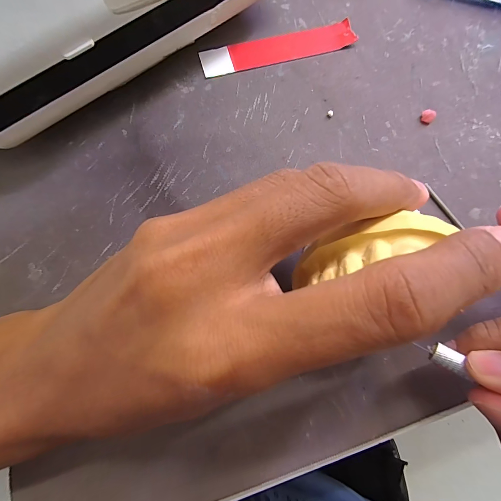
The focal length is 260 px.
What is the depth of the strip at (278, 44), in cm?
17.1
